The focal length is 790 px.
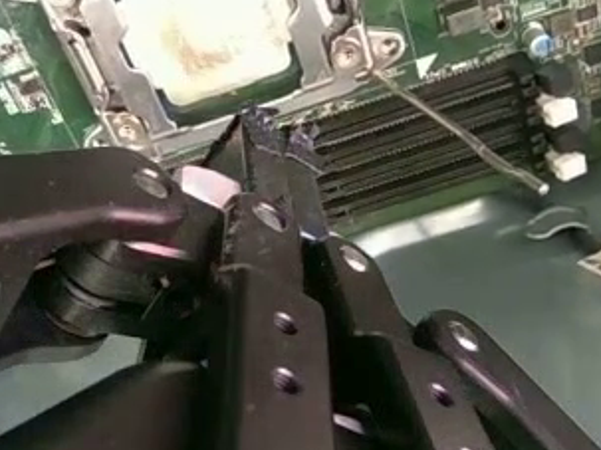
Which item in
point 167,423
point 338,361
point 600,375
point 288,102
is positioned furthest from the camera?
point 288,102

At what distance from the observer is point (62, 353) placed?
0.104 m

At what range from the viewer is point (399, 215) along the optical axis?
27.0 cm

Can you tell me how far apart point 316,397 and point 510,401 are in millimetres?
37

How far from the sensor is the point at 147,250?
10.5 centimetres

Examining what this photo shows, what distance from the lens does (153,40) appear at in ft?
0.715

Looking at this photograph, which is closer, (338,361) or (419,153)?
(338,361)

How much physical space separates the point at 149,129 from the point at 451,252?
0.342ft

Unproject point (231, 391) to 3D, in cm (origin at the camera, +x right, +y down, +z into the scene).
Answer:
(-0.7, 1.6, 7.8)

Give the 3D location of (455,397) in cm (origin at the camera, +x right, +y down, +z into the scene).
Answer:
(1.8, 2.1, 9.7)

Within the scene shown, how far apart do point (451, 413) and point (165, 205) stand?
0.151ft

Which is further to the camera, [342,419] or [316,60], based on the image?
[316,60]

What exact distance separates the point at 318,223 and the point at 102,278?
43mm

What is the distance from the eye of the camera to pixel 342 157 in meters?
0.252

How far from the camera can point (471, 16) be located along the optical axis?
8.87 inches

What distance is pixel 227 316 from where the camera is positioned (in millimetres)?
91

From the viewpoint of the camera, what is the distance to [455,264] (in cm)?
25.7

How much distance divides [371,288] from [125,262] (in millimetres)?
39

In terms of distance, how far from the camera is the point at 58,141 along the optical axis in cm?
24.1

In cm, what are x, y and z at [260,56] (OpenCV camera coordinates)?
(-1.2, -4.8, 22.4)

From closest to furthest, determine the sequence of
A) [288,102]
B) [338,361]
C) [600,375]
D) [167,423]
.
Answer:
[167,423]
[338,361]
[600,375]
[288,102]
